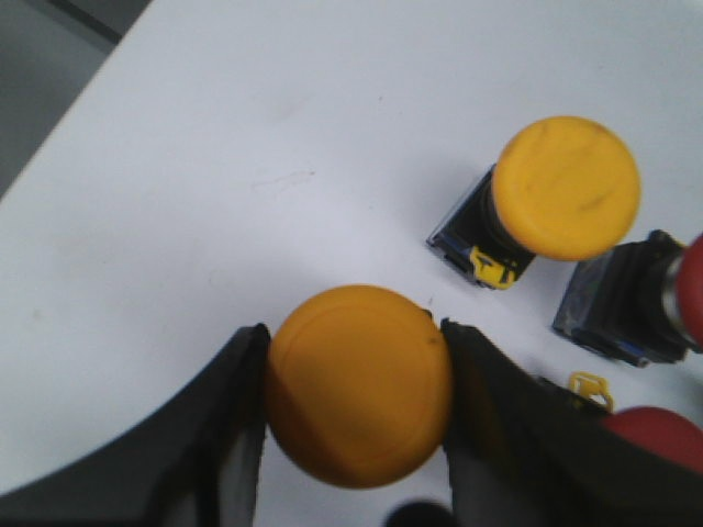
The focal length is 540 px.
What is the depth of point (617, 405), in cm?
21.1
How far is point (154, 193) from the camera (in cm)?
20.6
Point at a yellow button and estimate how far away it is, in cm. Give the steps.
Location: (359, 368)
Endpoints: (349, 487), (366, 286)
Apparent span = √((366 − 349)² + (487 − 286)²) = 202 px
Real span ≈ 3.9 cm
Depth = focal length × real span ÷ apparent span = 540 × 3.9 ÷ 202 = 10.4 cm
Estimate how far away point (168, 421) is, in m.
0.075
